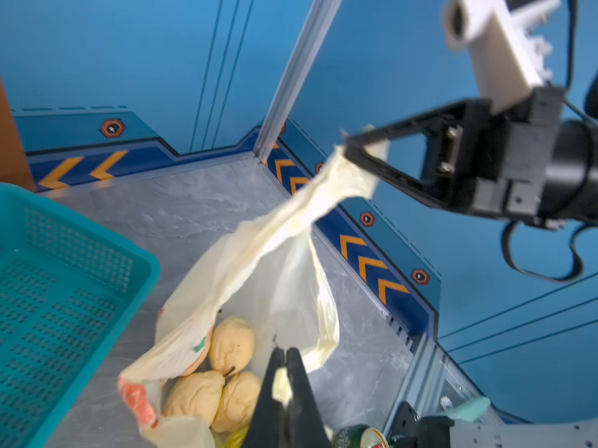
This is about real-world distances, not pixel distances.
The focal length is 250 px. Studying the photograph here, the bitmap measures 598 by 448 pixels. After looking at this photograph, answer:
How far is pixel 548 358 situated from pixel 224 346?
27.24 inches

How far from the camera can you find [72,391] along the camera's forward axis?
0.836ft

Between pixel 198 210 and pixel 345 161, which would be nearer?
pixel 345 161

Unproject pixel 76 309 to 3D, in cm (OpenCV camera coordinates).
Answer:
(-34.6, 12.4, 37.4)

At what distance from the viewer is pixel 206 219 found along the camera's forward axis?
593 mm

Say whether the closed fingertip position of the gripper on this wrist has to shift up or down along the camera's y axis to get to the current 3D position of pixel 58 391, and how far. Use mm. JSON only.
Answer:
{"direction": "down", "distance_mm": 158}

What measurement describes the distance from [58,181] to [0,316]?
254 millimetres

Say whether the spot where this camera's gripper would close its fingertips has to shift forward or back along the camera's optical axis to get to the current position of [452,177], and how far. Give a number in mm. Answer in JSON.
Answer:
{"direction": "forward", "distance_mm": 73}

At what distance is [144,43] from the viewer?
41.4 centimetres

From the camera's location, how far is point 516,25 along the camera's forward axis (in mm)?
156

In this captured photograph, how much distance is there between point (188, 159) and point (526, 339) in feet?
2.995

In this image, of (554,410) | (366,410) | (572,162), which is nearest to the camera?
(572,162)

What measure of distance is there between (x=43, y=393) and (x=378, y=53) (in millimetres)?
820

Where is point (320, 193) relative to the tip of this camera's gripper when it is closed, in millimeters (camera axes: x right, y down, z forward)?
(20, -70, 95)

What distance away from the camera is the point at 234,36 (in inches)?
20.61

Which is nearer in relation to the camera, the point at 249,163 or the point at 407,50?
the point at 407,50

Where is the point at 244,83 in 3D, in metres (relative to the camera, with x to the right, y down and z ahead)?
(-0.142, -0.339, 0.634)

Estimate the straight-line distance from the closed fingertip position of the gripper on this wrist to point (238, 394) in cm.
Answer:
27.7

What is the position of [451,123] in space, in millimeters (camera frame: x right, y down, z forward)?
(98, -62, 167)

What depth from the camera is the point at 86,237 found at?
361mm

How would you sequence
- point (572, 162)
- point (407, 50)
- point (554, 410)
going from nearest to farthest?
point (572, 162), point (407, 50), point (554, 410)

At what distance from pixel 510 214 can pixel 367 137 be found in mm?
97

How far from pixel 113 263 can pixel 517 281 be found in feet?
2.572

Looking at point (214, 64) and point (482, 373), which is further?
point (482, 373)

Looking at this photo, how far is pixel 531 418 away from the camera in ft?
2.078

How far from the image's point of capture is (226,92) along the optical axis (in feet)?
2.008

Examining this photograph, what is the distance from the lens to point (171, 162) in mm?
648
